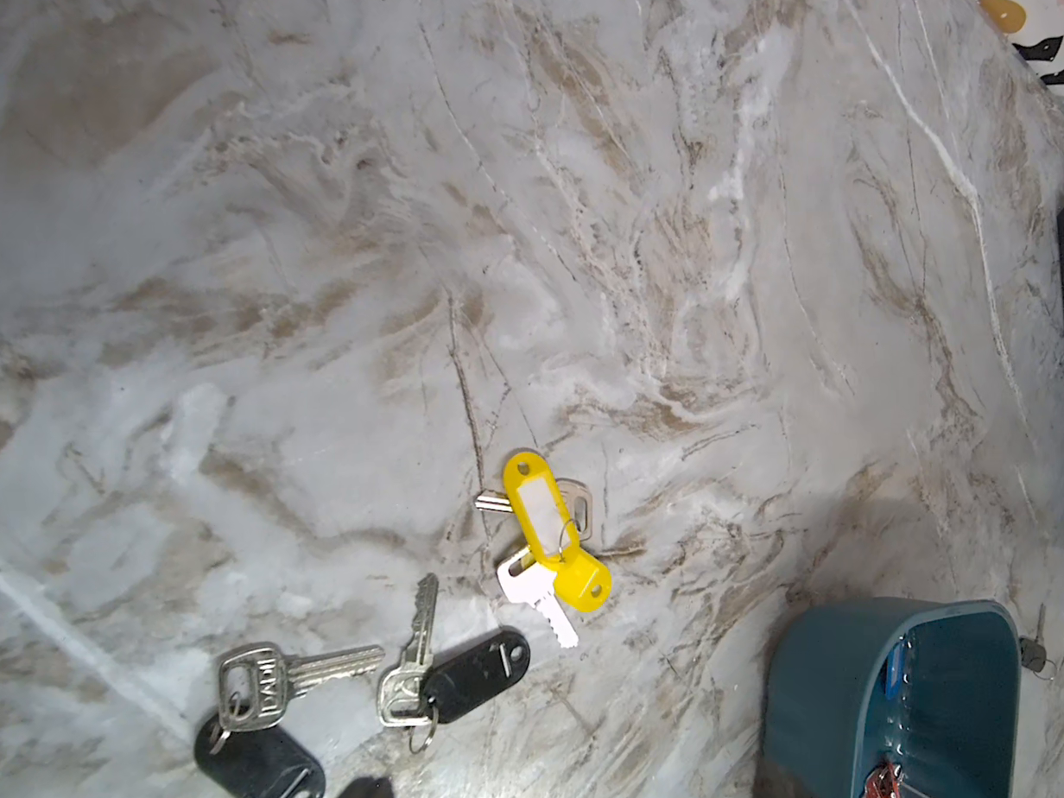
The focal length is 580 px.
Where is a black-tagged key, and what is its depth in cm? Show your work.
Location: (469, 678)
Endpoints: (427, 702), (528, 644)
Span in pixels = sqrt((528 - 427)**2 + (702 - 644)**2) = 116 px
Physical span ~ 4.5 cm
Depth = focal length * physical span / span in pixels = 580 * 4.5 / 116 = 22.5 cm
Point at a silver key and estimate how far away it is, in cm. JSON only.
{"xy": [262, 678], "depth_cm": 19.6}
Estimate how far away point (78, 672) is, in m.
0.17
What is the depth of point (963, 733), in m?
0.38
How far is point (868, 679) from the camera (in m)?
0.27
